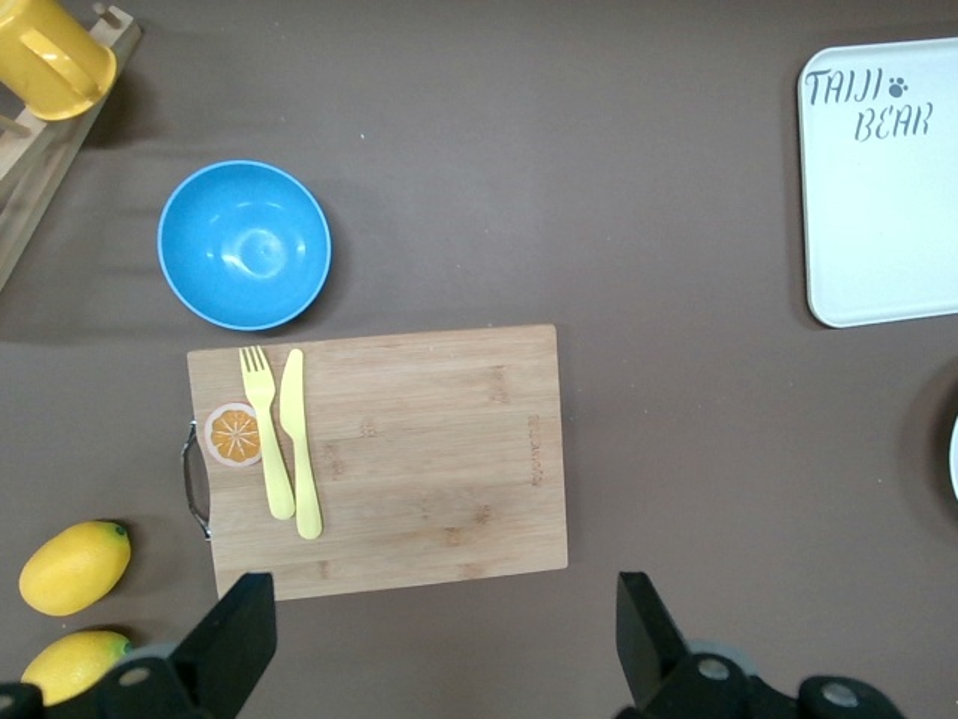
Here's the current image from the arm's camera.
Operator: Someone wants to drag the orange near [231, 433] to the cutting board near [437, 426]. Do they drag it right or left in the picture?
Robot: right
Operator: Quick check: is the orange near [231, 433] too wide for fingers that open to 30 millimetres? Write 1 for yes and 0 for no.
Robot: 1
